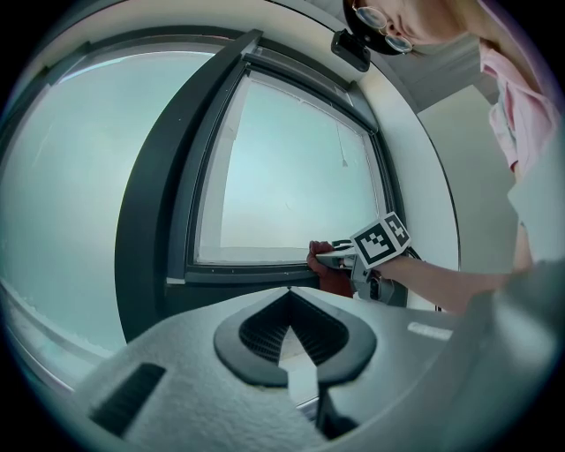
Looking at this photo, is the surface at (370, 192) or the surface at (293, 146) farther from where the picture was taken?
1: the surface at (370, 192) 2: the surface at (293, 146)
1
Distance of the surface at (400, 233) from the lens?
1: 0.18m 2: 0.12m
1
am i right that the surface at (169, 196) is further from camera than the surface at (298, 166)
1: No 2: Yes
1
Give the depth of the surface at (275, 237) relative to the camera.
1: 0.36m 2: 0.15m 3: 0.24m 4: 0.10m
1
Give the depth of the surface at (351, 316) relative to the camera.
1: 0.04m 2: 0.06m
2
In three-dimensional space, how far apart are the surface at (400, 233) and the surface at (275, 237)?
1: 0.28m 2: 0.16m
1
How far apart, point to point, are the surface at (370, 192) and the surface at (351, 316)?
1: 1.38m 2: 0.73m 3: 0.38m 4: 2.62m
2
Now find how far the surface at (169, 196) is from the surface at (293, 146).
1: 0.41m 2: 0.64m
1
